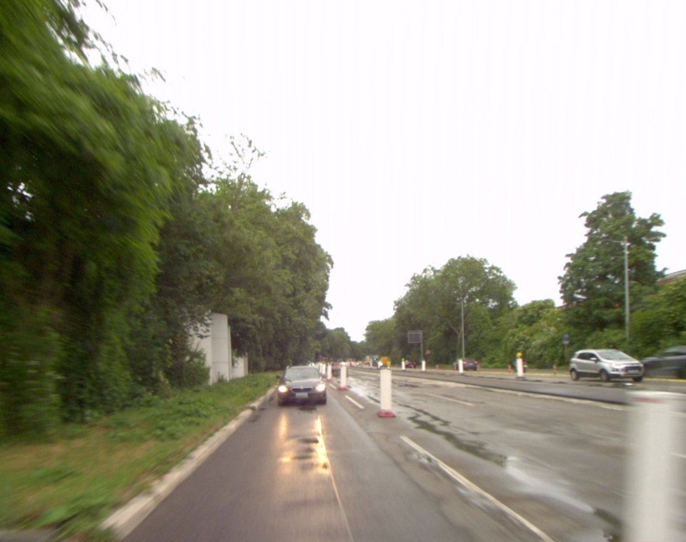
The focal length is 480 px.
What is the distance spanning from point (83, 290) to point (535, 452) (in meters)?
10.3

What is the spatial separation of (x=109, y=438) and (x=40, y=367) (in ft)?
6.40

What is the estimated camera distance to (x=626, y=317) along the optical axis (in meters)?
38.2

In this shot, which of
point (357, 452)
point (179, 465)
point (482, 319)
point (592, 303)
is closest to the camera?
point (179, 465)

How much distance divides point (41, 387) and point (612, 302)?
1683 inches

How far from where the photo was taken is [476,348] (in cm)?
7509

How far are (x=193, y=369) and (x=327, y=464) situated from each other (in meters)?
17.4

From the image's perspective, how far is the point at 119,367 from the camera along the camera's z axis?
12.1 metres

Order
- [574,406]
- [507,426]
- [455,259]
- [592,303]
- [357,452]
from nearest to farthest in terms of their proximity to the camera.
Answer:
[357,452], [507,426], [574,406], [592,303], [455,259]

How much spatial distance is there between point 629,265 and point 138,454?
4086 centimetres

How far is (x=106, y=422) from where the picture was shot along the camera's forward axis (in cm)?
1083

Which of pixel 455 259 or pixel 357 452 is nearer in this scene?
pixel 357 452

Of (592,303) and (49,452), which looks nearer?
(49,452)

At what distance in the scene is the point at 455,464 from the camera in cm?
761

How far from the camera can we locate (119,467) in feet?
20.7

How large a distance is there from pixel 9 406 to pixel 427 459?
22.8 feet

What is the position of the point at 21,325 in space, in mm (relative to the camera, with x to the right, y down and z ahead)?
(-5758, 961, 8136)

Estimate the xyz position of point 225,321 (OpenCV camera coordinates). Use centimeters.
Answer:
(-746, 320, 2970)

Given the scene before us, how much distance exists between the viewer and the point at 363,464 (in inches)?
305

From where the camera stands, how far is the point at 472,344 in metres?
76.6

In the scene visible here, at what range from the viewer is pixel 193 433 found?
957 centimetres

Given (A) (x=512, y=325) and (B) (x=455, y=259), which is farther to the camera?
(B) (x=455, y=259)

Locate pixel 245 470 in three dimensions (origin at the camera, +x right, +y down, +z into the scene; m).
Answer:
(-1.52, 3.06, 6.93)
